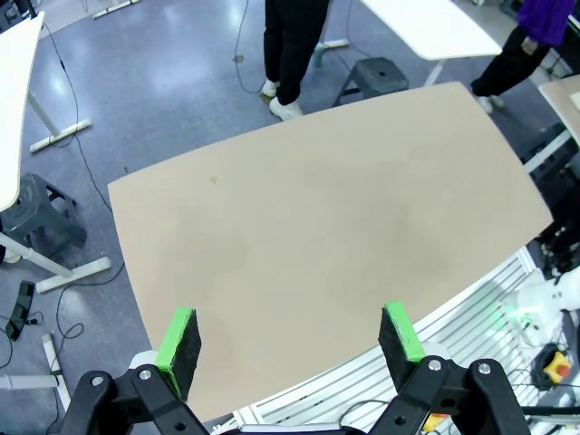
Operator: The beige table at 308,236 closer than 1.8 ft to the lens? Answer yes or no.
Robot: No
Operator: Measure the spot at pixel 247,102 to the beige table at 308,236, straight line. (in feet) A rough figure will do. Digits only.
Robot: 5
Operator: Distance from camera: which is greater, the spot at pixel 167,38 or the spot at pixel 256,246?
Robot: spot at pixel 167,38
